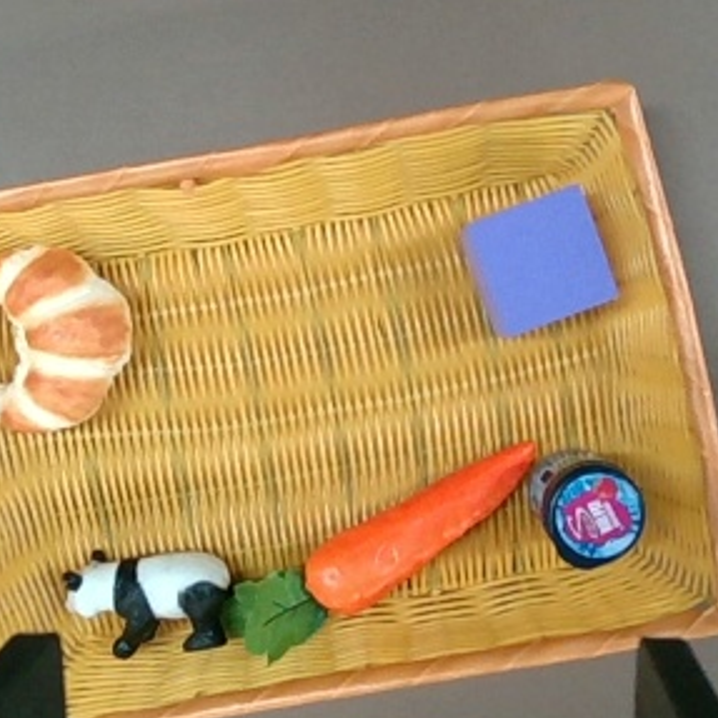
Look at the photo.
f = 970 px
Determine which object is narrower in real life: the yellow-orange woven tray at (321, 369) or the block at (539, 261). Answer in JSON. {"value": "block"}
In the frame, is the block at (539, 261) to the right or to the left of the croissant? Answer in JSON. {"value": "right"}
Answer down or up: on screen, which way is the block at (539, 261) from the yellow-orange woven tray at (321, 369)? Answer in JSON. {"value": "up"}
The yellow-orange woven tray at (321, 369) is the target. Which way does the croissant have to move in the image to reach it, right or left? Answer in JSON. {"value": "right"}
